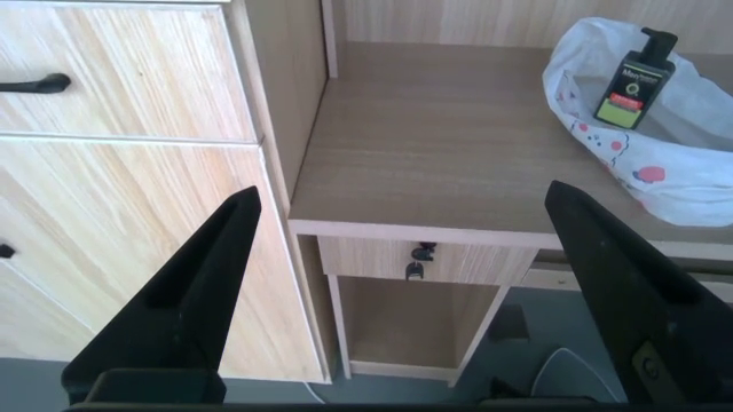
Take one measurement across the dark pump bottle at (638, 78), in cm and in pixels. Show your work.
Actual size ≈ 6.3 cm
Opposite edges: (619, 66), (659, 92)
Size in the image = √((659 - 619)² + (92 - 66)²) = 48 px
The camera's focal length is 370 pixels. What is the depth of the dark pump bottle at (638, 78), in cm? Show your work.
Depth = focal length · actual size / size in the image = 370 · 6.3 / 48 = 48.6 cm
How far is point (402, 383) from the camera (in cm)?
101.0
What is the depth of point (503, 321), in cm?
110.6
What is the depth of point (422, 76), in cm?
66.3
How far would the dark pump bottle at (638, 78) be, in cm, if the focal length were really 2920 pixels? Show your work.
Depth = focal length · actual size / size in the image = 2920 · 6.3 / 48 = 383.2 cm
